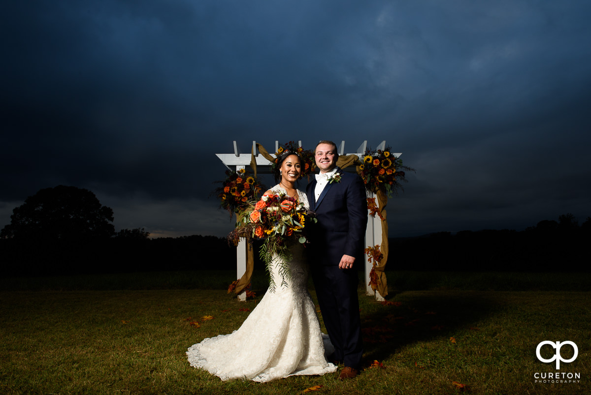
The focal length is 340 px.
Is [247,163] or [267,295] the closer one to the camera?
[267,295]

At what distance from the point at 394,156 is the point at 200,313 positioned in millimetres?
4627

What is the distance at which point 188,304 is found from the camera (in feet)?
22.3

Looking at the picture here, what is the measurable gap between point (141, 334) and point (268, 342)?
2364 mm

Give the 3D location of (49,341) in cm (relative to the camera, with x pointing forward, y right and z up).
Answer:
(436, -317, -186)

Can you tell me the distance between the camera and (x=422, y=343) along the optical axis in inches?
163

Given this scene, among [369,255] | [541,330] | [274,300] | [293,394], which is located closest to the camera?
[293,394]

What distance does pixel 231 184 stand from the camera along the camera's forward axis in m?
6.92

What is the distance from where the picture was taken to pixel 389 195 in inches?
263

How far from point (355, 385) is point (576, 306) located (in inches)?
224

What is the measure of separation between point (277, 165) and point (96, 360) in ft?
9.52

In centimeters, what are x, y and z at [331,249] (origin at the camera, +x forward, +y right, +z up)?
(332, 35, -51)

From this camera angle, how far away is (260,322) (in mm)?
3367

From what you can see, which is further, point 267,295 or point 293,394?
point 267,295

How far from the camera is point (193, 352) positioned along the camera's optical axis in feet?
12.5

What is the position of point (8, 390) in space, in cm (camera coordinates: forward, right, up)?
(296, -250, -169)

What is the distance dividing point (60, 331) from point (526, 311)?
7.39m

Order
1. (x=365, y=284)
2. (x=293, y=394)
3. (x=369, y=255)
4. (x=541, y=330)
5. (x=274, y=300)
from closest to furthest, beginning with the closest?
(x=293, y=394) → (x=274, y=300) → (x=541, y=330) → (x=369, y=255) → (x=365, y=284)

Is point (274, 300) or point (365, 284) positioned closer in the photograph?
point (274, 300)

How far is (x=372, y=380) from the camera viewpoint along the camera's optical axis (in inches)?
121

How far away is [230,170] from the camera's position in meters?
7.11

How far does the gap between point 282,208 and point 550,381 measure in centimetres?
285

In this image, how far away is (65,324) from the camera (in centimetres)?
522
